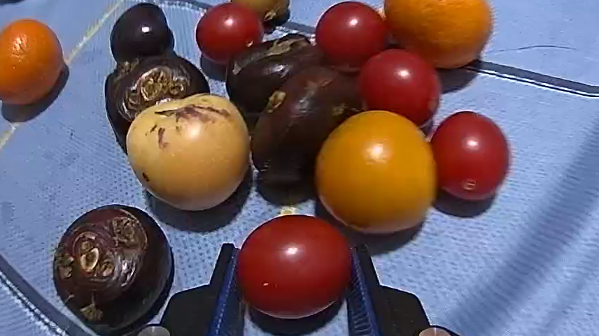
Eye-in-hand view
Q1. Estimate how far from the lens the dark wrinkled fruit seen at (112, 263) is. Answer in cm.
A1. 12.1

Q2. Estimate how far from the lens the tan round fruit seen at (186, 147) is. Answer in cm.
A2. 12.5

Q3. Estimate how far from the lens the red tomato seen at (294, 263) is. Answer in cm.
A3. 10.8

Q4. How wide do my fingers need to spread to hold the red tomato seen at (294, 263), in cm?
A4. 3.1

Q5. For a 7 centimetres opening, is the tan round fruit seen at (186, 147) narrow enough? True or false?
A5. true

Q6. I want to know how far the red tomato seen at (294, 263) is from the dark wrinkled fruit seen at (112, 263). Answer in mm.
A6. 58

